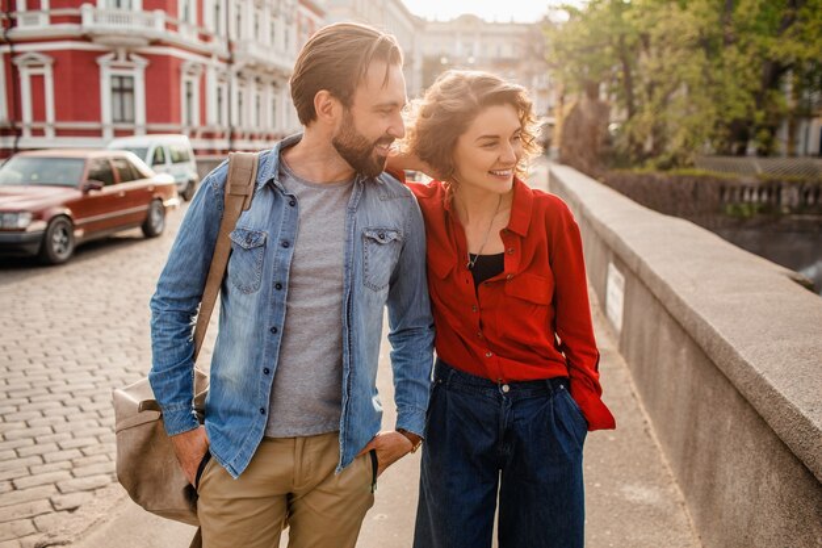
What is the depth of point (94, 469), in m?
4.52
